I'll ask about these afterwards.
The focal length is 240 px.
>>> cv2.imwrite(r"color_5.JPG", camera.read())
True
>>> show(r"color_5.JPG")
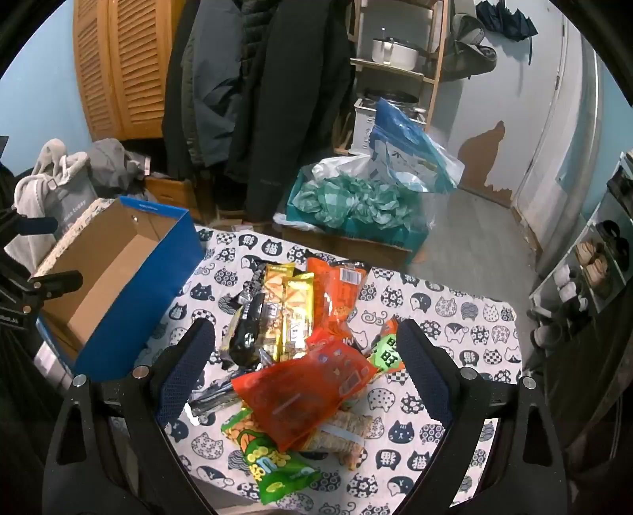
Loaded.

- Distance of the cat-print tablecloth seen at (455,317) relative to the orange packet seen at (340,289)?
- 22.9 cm.
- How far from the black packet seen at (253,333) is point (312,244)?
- 37.4 cm.
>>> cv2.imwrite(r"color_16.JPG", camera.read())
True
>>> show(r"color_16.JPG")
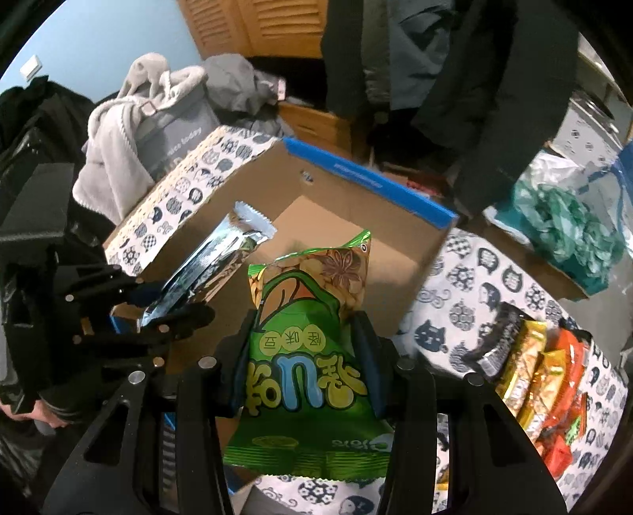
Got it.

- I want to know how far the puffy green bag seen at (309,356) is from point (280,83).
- 96.9 cm.
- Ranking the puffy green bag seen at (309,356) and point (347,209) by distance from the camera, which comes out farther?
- Point (347,209).
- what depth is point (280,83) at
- 75.8 cm.
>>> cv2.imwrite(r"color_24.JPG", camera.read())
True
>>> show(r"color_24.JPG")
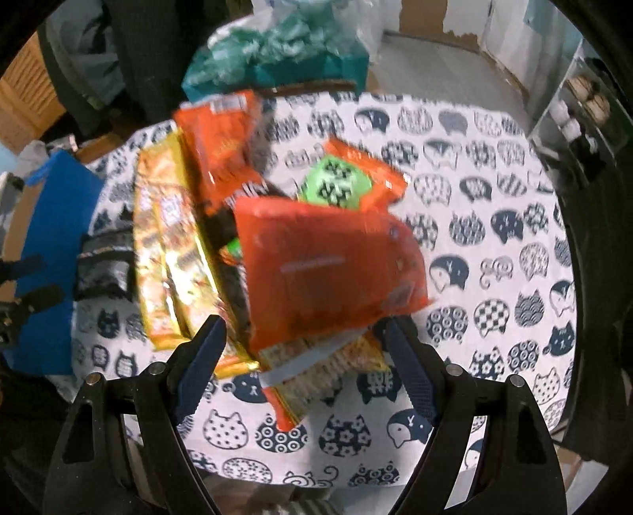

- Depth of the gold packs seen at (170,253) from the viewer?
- 17.5 cm.
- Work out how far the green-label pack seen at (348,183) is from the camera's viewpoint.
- 17.2 cm.
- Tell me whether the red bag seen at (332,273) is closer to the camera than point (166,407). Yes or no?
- No.
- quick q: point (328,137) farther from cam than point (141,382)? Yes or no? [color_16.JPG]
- Yes.
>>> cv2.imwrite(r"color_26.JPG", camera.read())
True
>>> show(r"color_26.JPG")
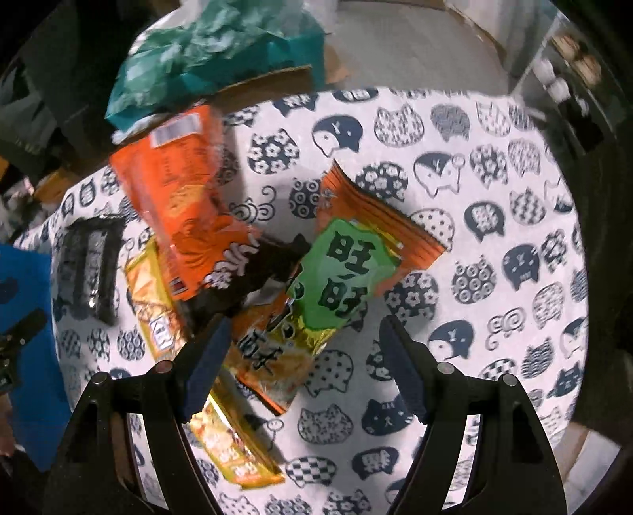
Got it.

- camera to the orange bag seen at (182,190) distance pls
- 11.4 cm.
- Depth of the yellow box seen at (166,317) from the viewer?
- 15.1 cm.
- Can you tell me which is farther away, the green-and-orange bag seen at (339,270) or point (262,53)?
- Point (262,53).
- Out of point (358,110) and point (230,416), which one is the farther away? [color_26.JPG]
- Point (358,110).
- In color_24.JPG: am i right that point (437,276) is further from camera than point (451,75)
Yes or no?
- No.
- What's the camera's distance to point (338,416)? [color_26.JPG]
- 15.3 cm.
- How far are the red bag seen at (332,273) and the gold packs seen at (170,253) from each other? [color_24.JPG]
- 13.0 cm.
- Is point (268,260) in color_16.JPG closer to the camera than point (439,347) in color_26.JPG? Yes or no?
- No.
